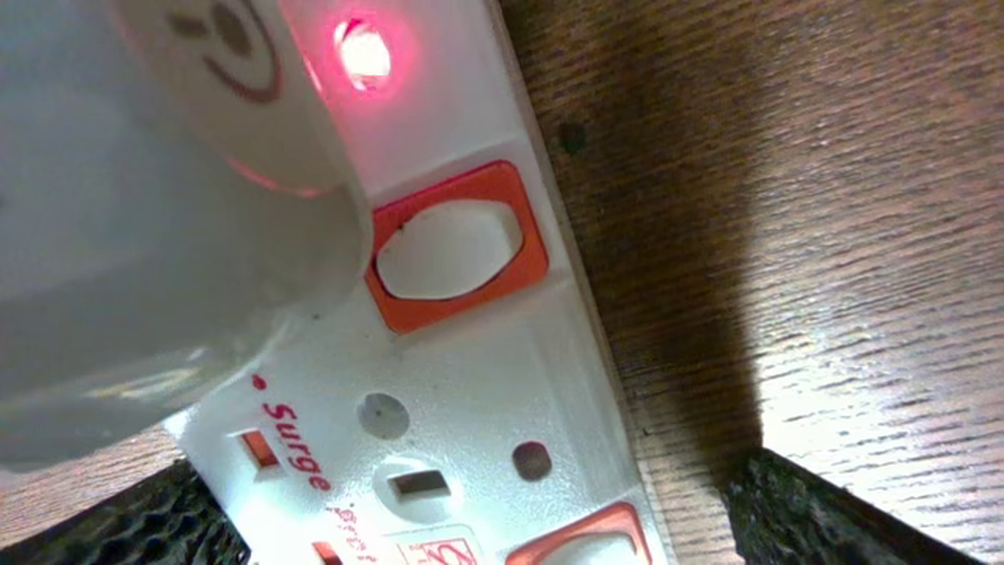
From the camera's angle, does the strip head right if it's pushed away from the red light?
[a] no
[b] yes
b
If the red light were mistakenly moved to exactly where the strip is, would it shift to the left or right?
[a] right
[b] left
a
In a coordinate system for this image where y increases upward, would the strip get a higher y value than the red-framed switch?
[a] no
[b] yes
a
